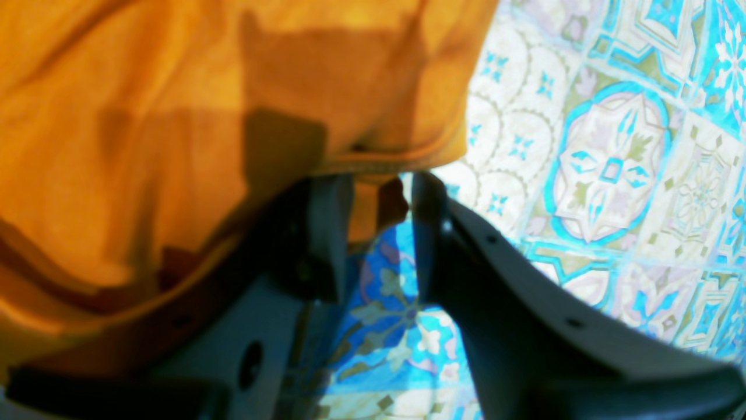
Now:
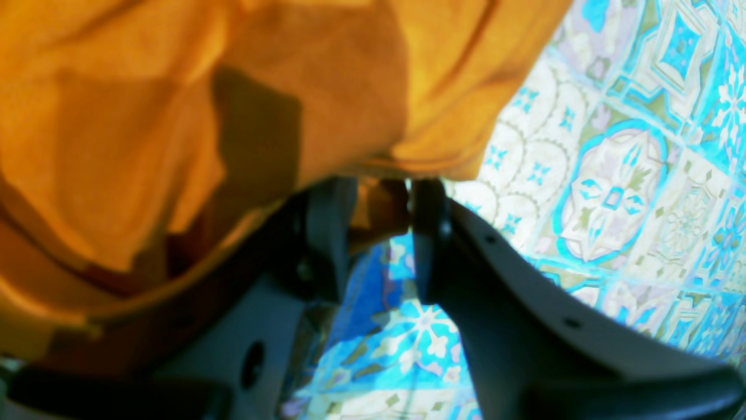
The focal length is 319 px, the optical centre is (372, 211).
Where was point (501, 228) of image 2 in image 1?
[486, 210]
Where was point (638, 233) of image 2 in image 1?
[646, 208]
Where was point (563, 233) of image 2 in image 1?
[557, 212]
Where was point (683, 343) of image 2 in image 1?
[712, 329]
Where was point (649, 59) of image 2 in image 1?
[632, 16]
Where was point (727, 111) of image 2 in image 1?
[729, 71]
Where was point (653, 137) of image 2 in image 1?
[649, 100]
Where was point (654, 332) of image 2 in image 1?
[679, 319]
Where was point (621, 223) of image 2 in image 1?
[625, 197]
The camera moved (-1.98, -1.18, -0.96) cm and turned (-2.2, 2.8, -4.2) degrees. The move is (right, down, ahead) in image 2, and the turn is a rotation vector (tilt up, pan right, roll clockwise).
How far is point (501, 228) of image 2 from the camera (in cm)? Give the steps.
In image 1: (486, 210)
Lens distortion: small
Without the rotation = (486, 210) rotated by (2.2, -2.8, 4.2) degrees = (469, 206)
Shift in x = 469 - 501 = -32 px
Pixels from centre = 469 - 372 = 97 px
Depth = (focal length * move right - pixels from centre * move ahead) / shift = (319 * (-1.98) - 97 * (-0.96)) / (-32) = (-631.62 - (-93.12)) / (-32) = -538.5 / (-32) = 16.8 cm
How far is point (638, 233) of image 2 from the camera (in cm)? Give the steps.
In image 1: (646, 208)
Lens distortion: small
Without the rotation = (646, 208) rotated by (2.2, -2.8, 4.2) degrees = (620, 215)
Shift in x = 620 - 638 = -18 px
Pixels from centre = 620 - 372 = 248 px
Depth = (focal length * move right - pixels from centre * move ahead) / shift = (319 * (-1.98) - 248 * (-0.96)) / (-18) = (-631.62 - (-238.08)) / (-18) = -393.54 / (-18) = 21.9 cm
